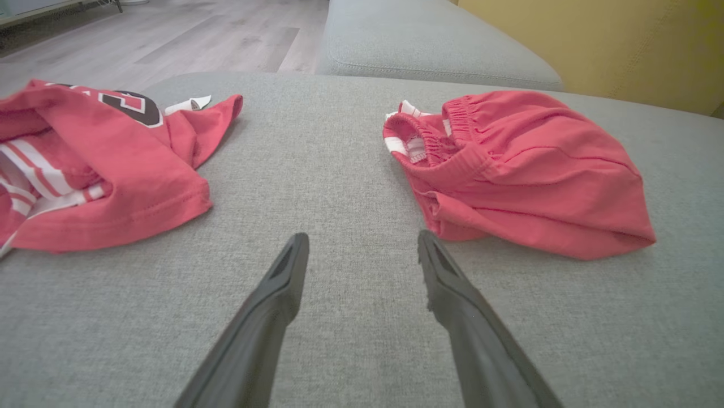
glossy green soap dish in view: no
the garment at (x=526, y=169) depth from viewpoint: 16 centimeters
